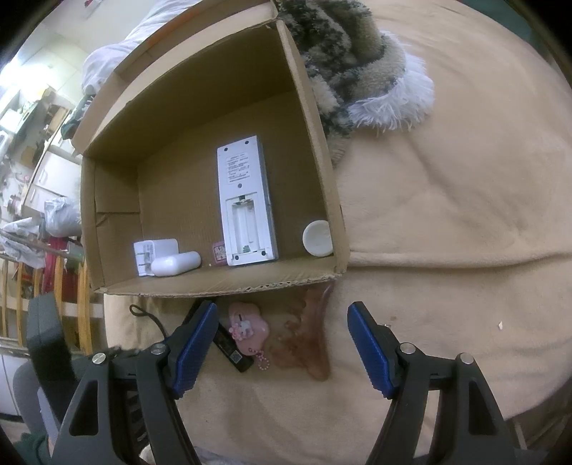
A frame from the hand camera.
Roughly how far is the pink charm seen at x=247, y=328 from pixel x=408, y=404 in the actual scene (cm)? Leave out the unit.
16.3
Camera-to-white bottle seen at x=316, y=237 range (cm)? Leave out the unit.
16.1
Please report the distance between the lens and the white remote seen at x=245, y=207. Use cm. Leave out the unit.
19.1
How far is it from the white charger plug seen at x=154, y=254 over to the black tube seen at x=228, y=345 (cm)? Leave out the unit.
13.2
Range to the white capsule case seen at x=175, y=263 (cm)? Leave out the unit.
20.4
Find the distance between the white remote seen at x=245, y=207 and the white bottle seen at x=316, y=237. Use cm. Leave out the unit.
7.2
